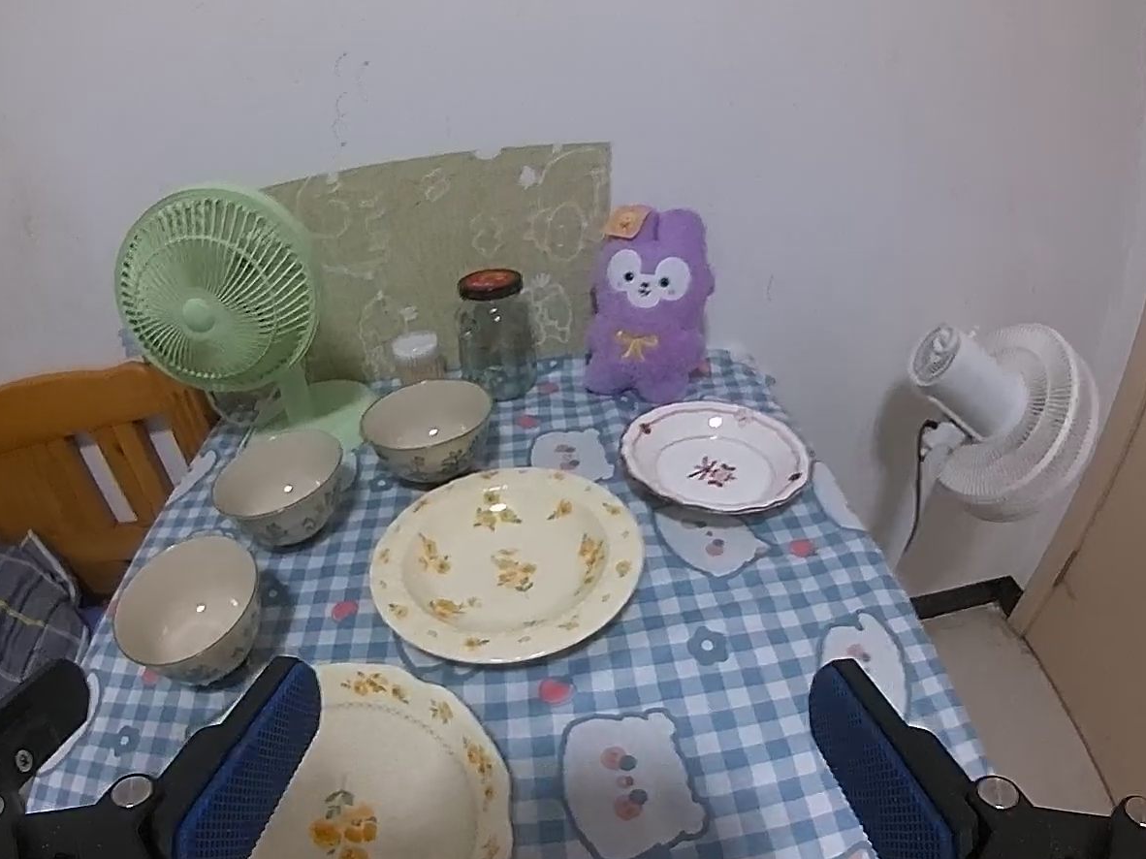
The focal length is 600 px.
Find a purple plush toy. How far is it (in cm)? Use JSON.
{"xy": [652, 281], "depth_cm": 61.3}
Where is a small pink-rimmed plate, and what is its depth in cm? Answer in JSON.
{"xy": [705, 456], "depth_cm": 57.3}
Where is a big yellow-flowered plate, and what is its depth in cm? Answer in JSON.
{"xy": [506, 565], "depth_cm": 47.1}
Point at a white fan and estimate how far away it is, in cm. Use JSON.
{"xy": [1012, 391], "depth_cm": 60.6}
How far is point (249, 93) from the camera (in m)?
0.498
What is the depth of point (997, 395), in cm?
60.7
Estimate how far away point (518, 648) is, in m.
0.374
